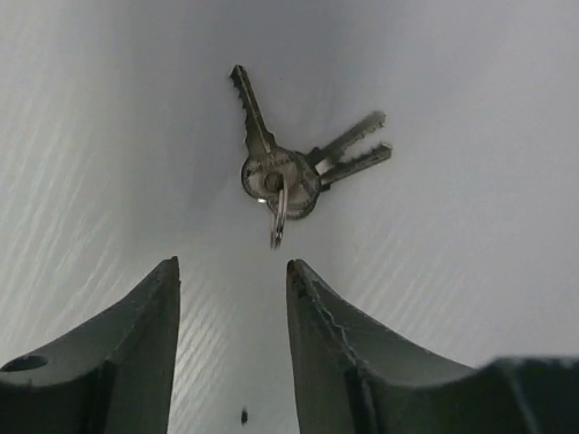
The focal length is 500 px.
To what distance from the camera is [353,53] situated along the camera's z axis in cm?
15.8

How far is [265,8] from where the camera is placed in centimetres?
15.1

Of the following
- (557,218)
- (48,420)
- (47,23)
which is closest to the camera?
(48,420)

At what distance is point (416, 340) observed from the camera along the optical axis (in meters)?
0.189

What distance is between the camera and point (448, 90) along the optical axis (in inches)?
6.49

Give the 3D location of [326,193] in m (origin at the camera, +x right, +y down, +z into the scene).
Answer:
(0.012, -0.008, 0.169)

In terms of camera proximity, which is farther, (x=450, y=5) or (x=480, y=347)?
(x=480, y=347)

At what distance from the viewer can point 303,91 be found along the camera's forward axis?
0.521 ft

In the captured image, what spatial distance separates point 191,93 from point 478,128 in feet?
0.310

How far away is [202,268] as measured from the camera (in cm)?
17.0

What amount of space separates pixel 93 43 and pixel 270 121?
60 millimetres

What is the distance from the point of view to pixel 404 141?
16.8cm

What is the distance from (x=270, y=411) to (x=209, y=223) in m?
0.078

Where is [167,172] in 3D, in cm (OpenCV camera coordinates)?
(-4.0, -1.5, 16.0)

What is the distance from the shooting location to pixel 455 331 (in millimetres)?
189

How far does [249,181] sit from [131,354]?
9.3 centimetres

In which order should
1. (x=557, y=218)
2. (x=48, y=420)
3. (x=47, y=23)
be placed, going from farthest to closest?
(x=557, y=218)
(x=47, y=23)
(x=48, y=420)

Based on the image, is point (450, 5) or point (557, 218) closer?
point (450, 5)

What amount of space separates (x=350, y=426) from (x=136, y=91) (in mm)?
123

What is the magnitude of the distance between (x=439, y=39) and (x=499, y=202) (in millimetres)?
59

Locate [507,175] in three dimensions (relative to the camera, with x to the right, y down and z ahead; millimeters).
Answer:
(73, -14, 175)

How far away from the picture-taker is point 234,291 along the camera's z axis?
0.174 meters
